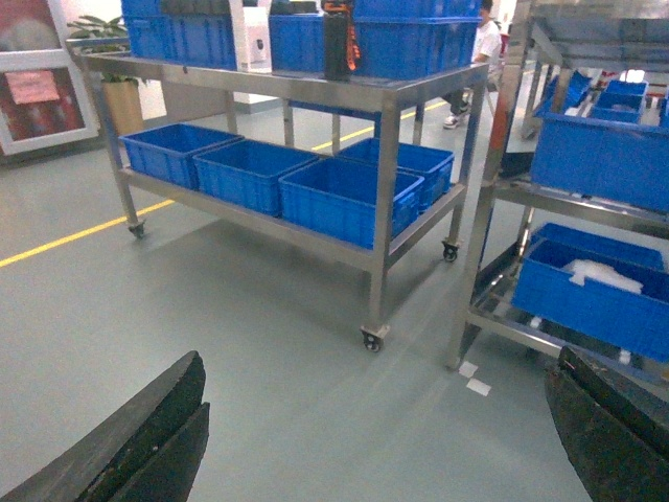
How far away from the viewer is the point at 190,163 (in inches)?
69.44

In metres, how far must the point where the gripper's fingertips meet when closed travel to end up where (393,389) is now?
1.35

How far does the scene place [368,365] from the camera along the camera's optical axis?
1474 mm

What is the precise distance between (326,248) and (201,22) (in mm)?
937

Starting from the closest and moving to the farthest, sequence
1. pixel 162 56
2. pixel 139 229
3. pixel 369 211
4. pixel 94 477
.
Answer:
pixel 94 477, pixel 369 211, pixel 162 56, pixel 139 229

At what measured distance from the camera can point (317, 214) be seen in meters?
1.46

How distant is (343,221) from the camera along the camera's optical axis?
1.41 metres

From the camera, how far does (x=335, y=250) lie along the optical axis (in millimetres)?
1421

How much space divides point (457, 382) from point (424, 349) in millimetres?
174

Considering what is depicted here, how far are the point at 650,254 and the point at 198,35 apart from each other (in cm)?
183.8

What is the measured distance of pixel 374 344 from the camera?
1504 millimetres

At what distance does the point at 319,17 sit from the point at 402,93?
1.436 ft

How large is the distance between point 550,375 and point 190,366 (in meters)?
0.09

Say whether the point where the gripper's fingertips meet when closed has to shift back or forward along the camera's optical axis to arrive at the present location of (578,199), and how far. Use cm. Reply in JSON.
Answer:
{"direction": "forward", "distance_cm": 92.4}

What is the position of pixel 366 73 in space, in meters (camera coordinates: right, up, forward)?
(0.072, 0.623, 1.395)

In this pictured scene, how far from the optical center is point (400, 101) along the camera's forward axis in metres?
1.09

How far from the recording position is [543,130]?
1038 mm

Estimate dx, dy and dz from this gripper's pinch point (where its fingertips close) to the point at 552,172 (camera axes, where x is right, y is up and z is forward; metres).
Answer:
(0.516, 0.250, 0.964)

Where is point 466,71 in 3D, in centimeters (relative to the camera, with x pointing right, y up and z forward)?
(41.8, 65.2, 144.2)

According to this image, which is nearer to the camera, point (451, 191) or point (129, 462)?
point (129, 462)

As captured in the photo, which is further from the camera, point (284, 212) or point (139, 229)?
point (139, 229)

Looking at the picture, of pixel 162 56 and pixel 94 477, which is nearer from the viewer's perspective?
pixel 94 477

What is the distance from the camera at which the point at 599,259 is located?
1425 millimetres

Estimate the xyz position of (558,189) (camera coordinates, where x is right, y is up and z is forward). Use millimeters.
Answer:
(553, 186, 1089)

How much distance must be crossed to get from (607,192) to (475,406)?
735mm

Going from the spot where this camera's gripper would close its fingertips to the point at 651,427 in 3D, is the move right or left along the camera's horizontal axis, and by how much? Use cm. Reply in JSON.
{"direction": "right", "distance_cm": 4.4}

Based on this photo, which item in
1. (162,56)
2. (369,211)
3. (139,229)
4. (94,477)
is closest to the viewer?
(94,477)
